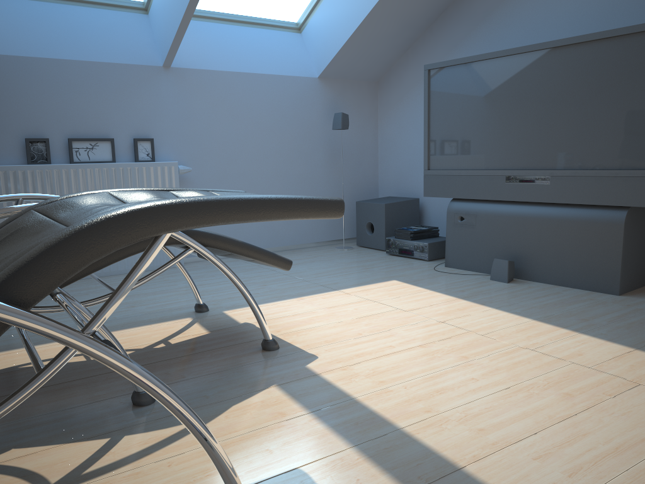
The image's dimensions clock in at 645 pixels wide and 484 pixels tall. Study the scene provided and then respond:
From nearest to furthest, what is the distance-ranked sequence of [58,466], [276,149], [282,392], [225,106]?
[58,466]
[282,392]
[225,106]
[276,149]

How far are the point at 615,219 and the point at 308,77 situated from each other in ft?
9.25

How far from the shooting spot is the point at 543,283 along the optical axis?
11.3 feet

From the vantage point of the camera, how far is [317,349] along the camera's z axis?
2.34 metres

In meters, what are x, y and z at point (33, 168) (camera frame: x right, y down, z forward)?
(-1.89, -0.48, 3.64)

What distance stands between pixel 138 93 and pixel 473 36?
8.47 ft

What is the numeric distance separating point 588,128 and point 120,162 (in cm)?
312

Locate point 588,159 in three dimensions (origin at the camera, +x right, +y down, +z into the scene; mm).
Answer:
(1526, -471, 3204)

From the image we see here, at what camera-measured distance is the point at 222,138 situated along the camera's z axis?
4.49m

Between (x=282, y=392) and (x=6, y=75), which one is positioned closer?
(x=282, y=392)

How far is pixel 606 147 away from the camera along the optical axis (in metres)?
3.12

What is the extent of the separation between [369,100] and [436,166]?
1496 mm

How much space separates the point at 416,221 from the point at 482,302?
6.36 ft

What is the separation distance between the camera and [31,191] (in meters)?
3.66

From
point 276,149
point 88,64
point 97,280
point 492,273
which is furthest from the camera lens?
point 276,149

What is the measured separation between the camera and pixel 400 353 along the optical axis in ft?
7.44

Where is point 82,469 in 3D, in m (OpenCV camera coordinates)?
(-0.63, 0.59, 1.46)

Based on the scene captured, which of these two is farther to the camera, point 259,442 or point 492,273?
point 492,273

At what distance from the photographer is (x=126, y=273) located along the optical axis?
13.3 feet

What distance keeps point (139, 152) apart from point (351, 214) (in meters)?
2.05

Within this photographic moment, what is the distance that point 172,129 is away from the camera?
4.26m

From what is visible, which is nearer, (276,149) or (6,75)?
(6,75)

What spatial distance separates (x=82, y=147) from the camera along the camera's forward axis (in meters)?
3.88
